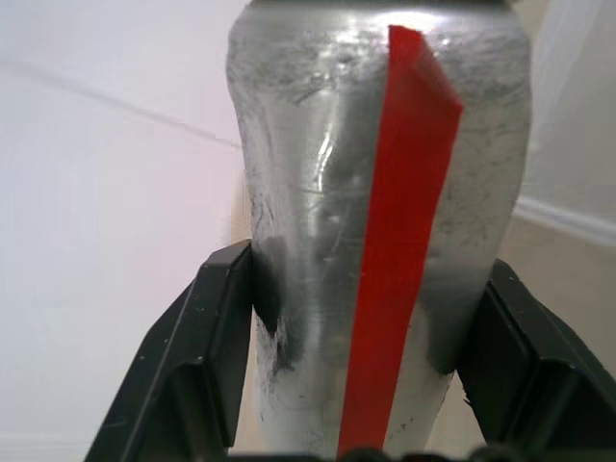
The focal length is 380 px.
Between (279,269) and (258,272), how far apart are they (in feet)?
0.04

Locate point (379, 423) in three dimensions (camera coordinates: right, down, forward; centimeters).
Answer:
(1.4, 4.0, 7.7)

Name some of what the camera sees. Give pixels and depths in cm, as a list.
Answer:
- jar (381,220): 5.8 cm

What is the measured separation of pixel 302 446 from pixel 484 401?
0.135ft

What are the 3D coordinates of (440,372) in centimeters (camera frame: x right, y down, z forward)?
(2.6, 2.9, 7.6)

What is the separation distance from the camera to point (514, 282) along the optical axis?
0.239 feet

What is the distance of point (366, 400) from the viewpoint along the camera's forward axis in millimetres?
74

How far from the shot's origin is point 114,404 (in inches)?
2.24

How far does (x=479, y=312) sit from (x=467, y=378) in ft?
0.06

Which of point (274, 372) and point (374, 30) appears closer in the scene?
point (374, 30)

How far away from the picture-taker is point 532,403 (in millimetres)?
64

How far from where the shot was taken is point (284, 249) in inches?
2.60

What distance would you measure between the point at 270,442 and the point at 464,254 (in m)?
0.07

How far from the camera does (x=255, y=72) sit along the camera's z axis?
0.201 feet

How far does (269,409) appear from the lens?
0.09 metres

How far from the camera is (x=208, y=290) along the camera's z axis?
0.07 m
